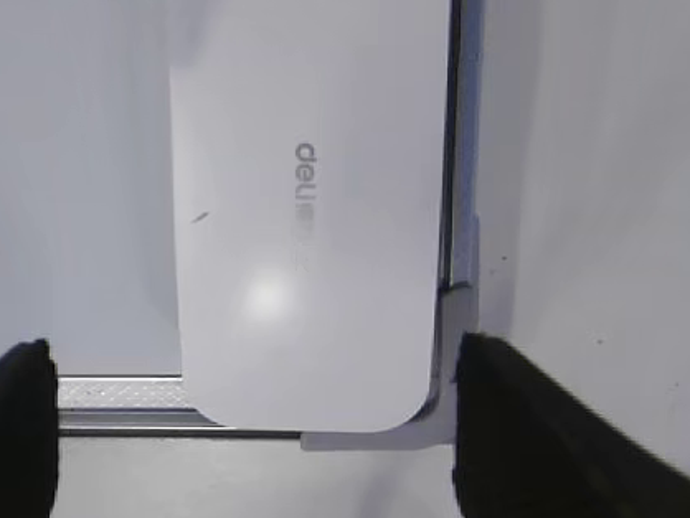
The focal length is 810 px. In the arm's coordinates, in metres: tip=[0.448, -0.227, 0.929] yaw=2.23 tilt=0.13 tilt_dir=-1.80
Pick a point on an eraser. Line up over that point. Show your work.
Eraser: at (309, 152)
Spot straight below the gripper: (270, 232)
Offset right in the picture: about 0.009 m
Offset up in the picture: about 0.018 m
Picture right, in the arm's axes = (cos(yaw), sin(yaw)) = (cos(2.23), sin(2.23)) = (-0.612, 0.790)
Picture up, in the arm's axes = (-sin(yaw), cos(yaw)) = (-0.790, -0.612)
Move = offset right * picture right + offset up * picture up = 0.009 * (-0.612, 0.790) + 0.018 * (-0.790, -0.612) = (-0.020, -0.004) m
Target = tip + move = (0.448, -0.227) + (-0.020, -0.004) = (0.428, -0.231) m
Distance to move = sqrt((-0.020)^2 + (-0.004)^2) = 0.02040 m
Lined up to begin with (within 0.02 m)? 0.02040 >= 0.02, so no
